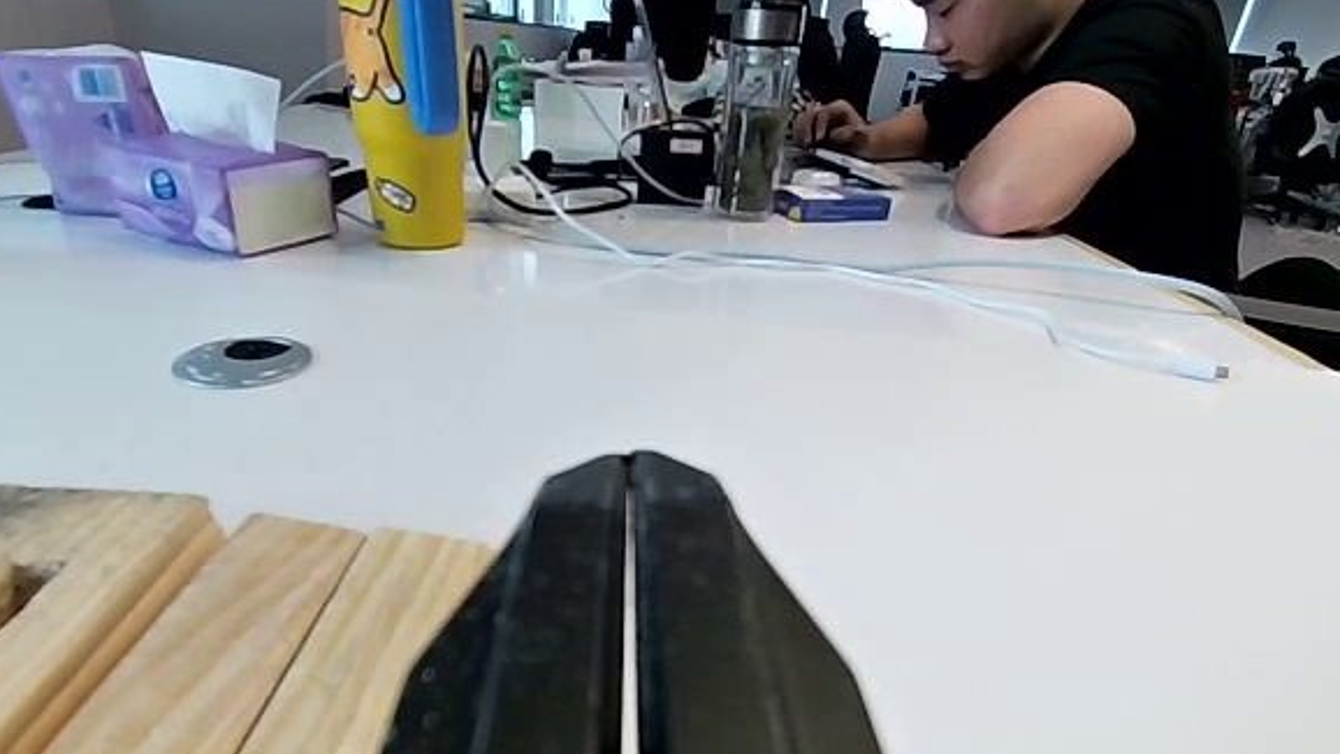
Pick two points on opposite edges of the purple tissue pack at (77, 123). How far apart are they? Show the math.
Physical span: about 10.6 cm
Opposite edges: (27, 147), (152, 90)
Span in pixels = sqrt((152 - 27)^2 + (147 - 90)^2) = 137 px
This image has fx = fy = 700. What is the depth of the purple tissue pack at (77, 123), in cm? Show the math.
Distance from the camera = focal length * physical span / span in pixels = 700 * 10.6 / 137 = 54.2 cm
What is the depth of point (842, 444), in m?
0.293
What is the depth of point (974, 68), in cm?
88.6
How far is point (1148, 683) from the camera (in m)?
0.186
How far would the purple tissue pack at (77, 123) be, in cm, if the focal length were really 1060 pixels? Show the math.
Distance from the camera = focal length * physical span / span in pixels = 1060 * 10.6 / 137 = 82.0 cm
